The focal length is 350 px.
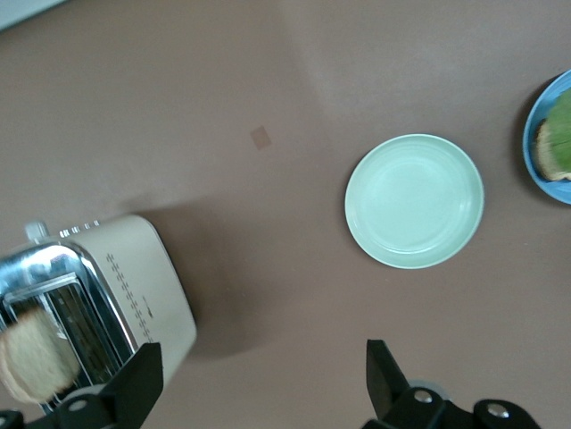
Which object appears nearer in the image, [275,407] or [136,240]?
[136,240]

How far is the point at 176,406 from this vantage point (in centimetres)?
63.4

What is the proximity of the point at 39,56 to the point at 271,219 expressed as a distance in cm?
43.7

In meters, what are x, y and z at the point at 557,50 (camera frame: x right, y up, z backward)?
(0.370, 0.231, -0.473)

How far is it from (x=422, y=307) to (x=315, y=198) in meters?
0.248

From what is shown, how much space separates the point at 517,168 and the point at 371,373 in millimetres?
496

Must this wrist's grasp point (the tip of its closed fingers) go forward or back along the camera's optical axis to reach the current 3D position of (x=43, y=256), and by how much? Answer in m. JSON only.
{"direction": "forward", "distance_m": 0.225}

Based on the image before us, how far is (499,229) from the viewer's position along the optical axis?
0.526 metres

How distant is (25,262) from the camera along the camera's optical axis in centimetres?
39.2

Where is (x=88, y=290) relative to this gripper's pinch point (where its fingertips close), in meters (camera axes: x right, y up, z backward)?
(-0.219, -0.020, -0.230)

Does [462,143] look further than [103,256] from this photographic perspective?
Yes

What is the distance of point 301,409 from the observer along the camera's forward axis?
24.20 inches

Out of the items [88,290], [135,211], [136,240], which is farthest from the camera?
[135,211]

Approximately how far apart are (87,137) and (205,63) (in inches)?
8.82

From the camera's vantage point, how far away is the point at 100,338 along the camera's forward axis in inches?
16.18

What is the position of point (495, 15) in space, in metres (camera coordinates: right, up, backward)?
(0.285, 0.278, -0.471)

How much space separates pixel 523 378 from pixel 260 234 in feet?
1.627

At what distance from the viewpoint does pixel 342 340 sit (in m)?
0.582

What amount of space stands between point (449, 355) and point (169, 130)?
1.907 feet

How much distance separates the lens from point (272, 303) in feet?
1.897

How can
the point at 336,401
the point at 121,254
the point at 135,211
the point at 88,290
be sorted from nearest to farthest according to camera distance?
the point at 88,290, the point at 121,254, the point at 135,211, the point at 336,401

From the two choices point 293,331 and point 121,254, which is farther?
point 293,331

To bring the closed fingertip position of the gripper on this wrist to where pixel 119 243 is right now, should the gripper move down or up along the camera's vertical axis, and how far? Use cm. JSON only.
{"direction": "up", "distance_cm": 2.9}

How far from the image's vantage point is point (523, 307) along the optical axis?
54.6 centimetres

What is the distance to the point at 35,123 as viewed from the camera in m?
0.549

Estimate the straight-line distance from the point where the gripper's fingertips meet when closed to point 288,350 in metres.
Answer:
0.460

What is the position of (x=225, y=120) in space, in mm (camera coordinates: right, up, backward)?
(-96, 149, -525)
